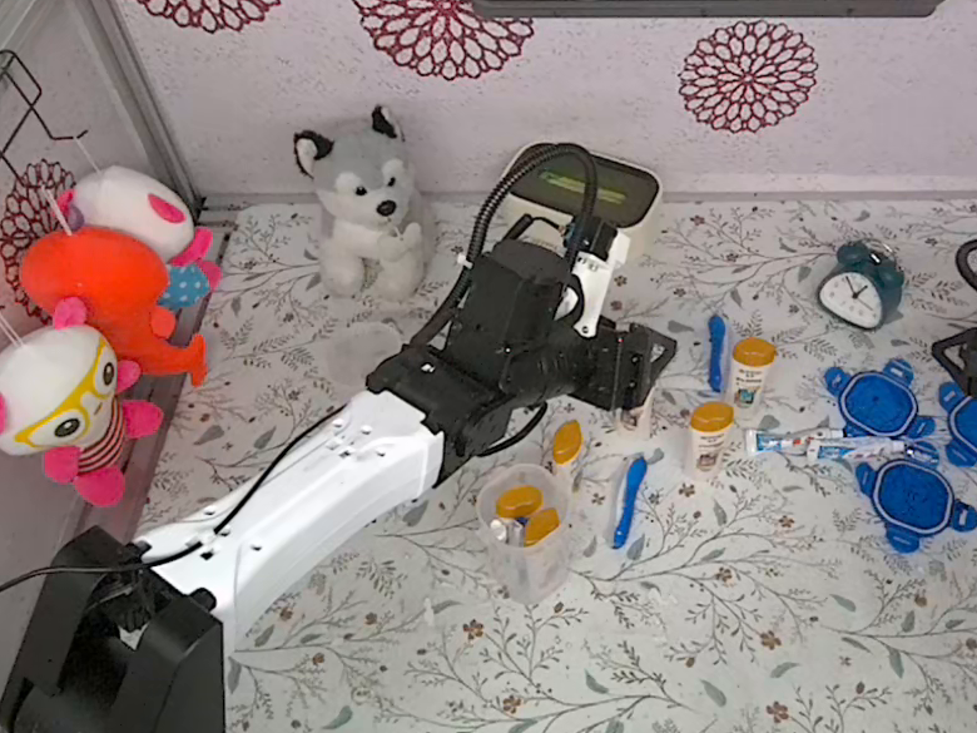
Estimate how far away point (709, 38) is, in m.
1.11
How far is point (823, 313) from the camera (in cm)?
111.2
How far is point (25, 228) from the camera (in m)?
0.93
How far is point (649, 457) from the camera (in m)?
0.99
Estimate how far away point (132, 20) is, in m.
1.07
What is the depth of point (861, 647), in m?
0.87
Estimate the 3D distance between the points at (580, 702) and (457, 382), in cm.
39.2
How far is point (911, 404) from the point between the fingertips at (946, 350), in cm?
8.7
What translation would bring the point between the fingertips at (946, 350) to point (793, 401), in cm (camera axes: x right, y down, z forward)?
-14.6, 6.2, 6.8
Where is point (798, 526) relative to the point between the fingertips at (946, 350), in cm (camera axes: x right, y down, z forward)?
-16.2, 17.7, -3.2
